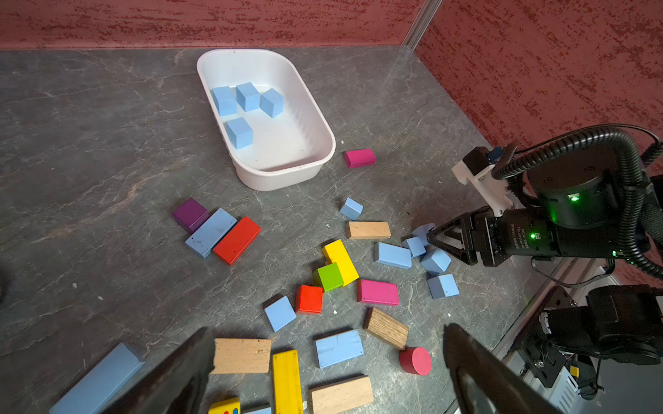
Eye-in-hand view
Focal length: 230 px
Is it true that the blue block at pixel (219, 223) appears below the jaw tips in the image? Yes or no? no
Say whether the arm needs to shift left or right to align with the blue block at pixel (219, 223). left
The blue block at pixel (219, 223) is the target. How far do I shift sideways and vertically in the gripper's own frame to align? left: 14.6 centimeters, down: 7.4 centimeters
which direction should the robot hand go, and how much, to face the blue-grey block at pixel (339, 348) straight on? right: 1.4 centimeters, down: 19.4 centimeters
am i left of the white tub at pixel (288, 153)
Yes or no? no
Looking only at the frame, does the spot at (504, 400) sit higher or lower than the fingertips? lower
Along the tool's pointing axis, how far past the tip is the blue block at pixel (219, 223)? approx. 20.7 centimeters
